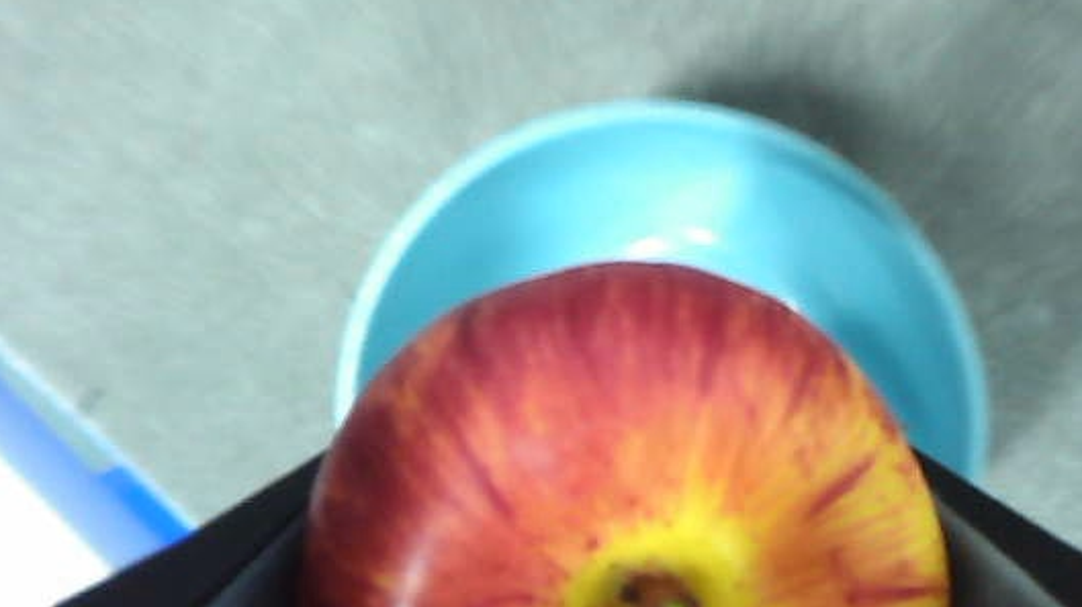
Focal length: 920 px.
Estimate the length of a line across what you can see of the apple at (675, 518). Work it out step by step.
Physical span ≈ 6.4 cm
Edges: (307, 518), (935, 518)
Span in the image = 935 − 307 = 628 px
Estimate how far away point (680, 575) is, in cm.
8.3
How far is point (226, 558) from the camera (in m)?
0.091
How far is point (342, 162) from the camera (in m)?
0.234
